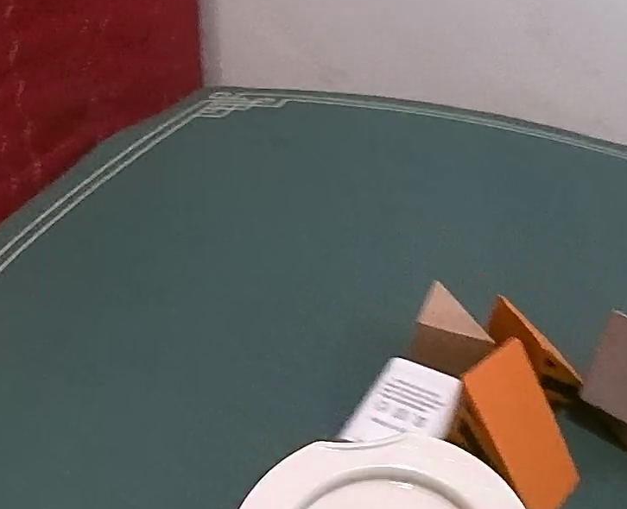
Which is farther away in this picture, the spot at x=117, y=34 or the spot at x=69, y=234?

the spot at x=117, y=34

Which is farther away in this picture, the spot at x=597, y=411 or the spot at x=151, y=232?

the spot at x=151, y=232

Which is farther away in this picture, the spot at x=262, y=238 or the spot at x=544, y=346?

the spot at x=262, y=238

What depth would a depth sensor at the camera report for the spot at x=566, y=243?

288mm

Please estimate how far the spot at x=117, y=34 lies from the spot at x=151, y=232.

234mm

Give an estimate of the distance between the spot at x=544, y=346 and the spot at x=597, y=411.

51mm

